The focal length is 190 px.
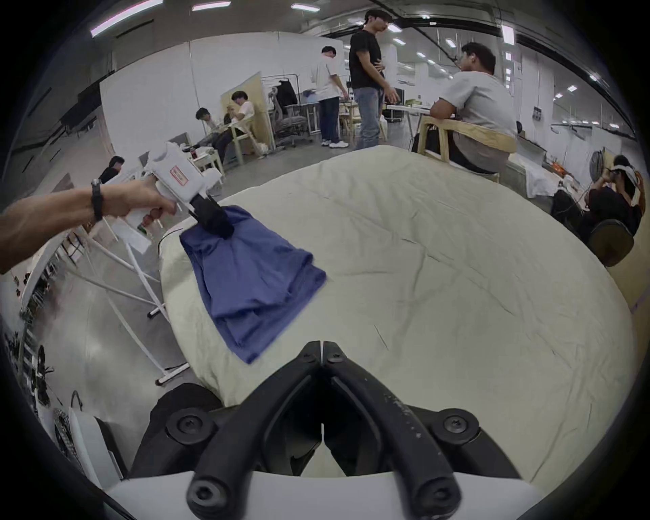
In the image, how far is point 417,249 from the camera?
0.346 meters

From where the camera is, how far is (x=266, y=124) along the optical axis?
2.376 metres

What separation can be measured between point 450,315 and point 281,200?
485 mm

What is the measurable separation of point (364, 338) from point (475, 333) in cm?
17.6

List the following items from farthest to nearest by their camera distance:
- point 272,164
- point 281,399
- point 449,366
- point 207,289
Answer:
point 272,164, point 207,289, point 449,366, point 281,399

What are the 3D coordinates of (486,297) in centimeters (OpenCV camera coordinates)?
(28.2, 6.4, 25.5)

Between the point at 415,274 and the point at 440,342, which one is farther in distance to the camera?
the point at 415,274

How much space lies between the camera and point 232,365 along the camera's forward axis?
0.229 m

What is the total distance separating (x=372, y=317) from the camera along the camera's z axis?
265 millimetres

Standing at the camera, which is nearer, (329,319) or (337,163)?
(329,319)

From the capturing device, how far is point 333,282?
0.315 meters

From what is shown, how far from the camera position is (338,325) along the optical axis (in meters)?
0.262

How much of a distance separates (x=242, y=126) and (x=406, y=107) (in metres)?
2.314

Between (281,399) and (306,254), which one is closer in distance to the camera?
(281,399)

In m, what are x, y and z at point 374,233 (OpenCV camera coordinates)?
(0.102, -0.057, 0.389)

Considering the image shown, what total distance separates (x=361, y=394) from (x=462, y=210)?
55.1cm

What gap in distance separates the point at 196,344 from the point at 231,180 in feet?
7.754

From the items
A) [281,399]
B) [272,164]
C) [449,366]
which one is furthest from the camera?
[272,164]

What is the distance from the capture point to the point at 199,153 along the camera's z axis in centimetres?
174.3

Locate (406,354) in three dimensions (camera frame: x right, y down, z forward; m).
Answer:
(0.108, 0.124, 0.221)

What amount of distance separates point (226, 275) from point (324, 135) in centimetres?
302.9

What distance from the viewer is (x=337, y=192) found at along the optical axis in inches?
20.48

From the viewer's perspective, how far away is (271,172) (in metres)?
2.100
